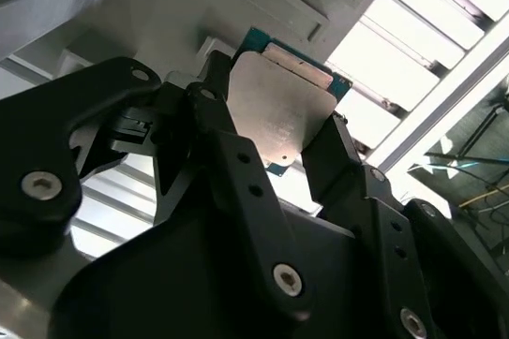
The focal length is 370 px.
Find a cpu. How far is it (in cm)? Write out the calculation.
Position in the image: (280, 104)
Opposite edges: (230, 68), (317, 131)
Size in pixels = √((317 - 230)² + (131 - 68)²) = 107 px
Physical size ≈ 4.4 cm
Distance from the camera = focal length × physical size / size in pixels = 370 × 4.4 / 107 = 15.2 cm
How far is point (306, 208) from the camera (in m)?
0.32
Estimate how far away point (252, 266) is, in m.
0.06
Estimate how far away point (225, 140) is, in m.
0.09
